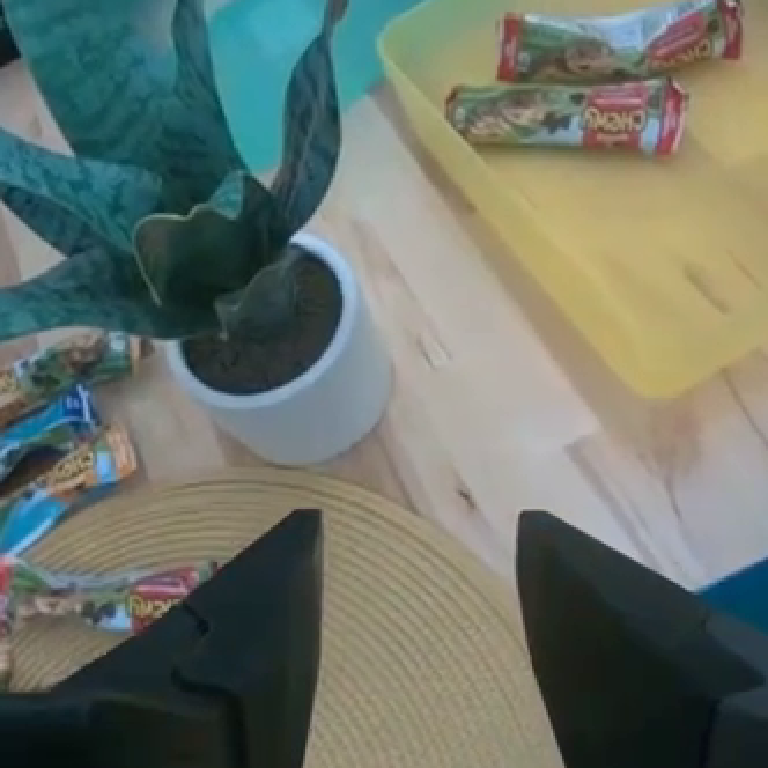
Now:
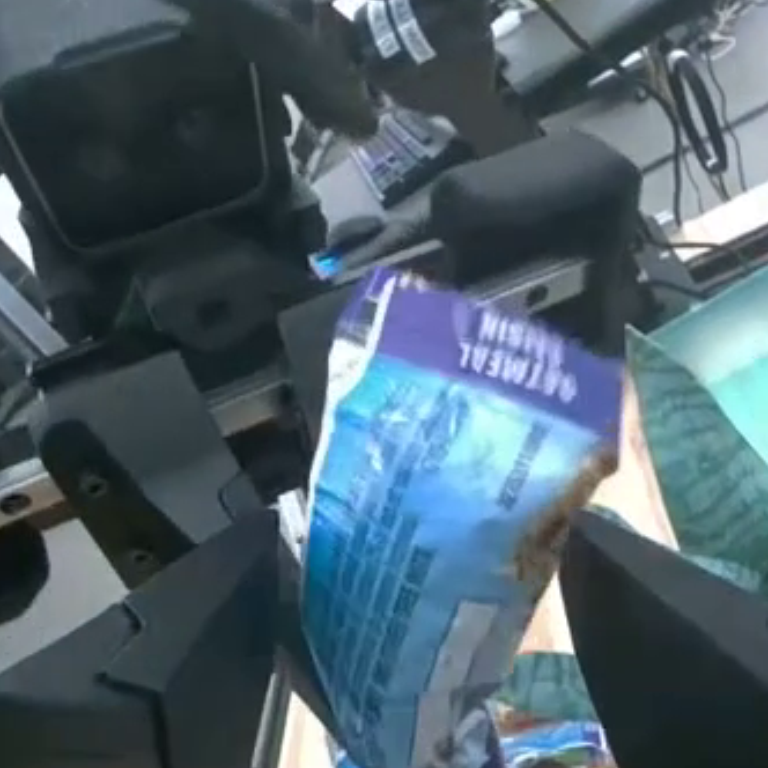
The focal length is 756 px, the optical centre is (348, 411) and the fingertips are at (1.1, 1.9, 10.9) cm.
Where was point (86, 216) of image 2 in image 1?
out of view
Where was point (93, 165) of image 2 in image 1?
out of view
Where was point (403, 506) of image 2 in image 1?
out of view
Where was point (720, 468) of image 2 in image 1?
[107, 59]
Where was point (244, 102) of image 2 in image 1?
out of view
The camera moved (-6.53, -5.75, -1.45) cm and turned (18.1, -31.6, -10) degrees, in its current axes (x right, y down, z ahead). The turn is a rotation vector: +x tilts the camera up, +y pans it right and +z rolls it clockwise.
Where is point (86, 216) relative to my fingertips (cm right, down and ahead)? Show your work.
In image 1: out of view, so can't triangulate
Depth: about 14.5 cm
Right of the camera = (x - centre x) * depth / focal length = (86 - 348) * 14.5 / 756 = -5.0 cm
Down from the camera = (y - centre y) * depth / focal length = (216 - 411) * 14.5 / 756 = -3.7 cm
Offset = (right, down, depth) - fingertips = (-5.0, -3.7, 14.5) - (1.1, 1.9, 10.9) = (-6.1, -5.6, 3.6) cm
Is that point where the fingertips would close? no
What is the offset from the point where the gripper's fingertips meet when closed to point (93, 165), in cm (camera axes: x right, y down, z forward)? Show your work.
In image 1: out of view, so can't triangulate
Depth: about 13.8 cm
Right of the camera = (x - centre x) * depth / focal length = (93 - 348) * 13.8 / 756 = -4.7 cm
Down from the camera = (y - centre y) * depth / focal length = (165 - 411) * 13.8 / 756 = -4.5 cm
Offset = (right, down, depth) - fingertips = (-4.7, -4.5, 13.8) - (1.1, 1.9, 10.9) = (-5.8, -6.4, 2.9) cm
Is that point where the fingertips would close? no
